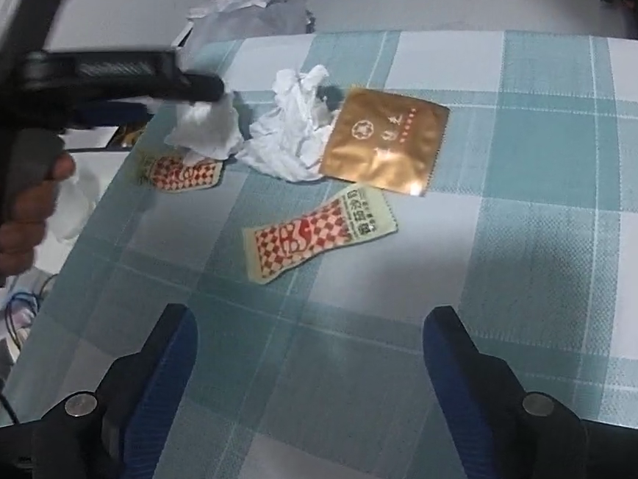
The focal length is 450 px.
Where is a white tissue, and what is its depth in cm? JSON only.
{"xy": [289, 138], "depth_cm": 25.4}
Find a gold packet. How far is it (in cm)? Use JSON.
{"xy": [387, 138], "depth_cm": 23.8}
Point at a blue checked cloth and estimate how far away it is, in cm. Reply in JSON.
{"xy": [592, 224], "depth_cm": 17.4}
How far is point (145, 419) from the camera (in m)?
0.08
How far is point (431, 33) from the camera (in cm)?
28.1
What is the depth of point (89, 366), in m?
0.24
